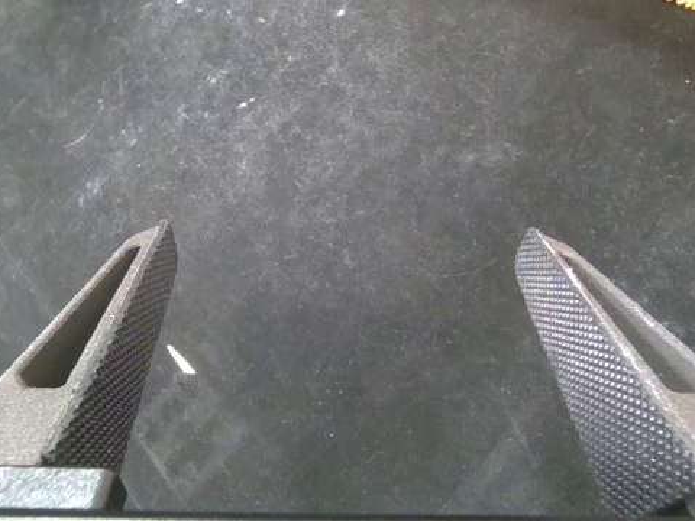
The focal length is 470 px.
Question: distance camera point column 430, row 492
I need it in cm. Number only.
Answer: 18.9

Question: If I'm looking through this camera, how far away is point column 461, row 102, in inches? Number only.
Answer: 9.1

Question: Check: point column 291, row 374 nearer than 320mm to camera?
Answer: Yes

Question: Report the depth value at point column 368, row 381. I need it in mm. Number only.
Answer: 208

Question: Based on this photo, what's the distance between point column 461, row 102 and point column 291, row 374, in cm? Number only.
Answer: 15.3

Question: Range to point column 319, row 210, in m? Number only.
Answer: 0.236

